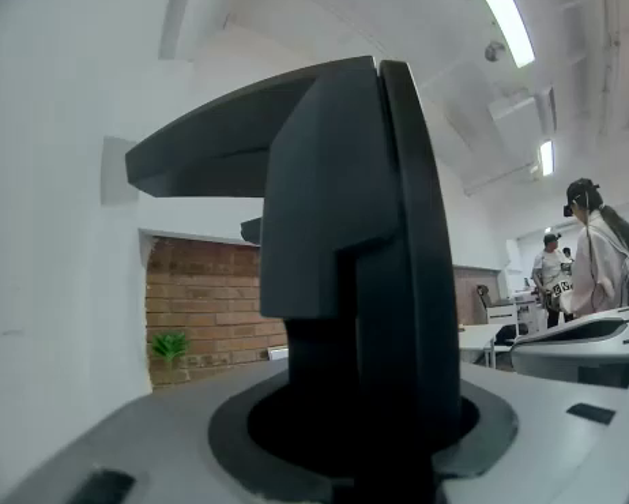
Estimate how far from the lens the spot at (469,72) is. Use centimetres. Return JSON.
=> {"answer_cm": 128.7}
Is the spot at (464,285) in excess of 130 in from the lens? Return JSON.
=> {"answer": false}
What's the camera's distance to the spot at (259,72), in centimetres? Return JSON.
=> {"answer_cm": 115.3}
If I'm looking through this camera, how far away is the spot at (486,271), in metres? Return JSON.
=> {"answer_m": 2.953}
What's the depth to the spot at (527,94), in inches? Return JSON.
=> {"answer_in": 44.3}
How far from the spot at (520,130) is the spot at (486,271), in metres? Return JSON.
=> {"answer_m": 2.534}
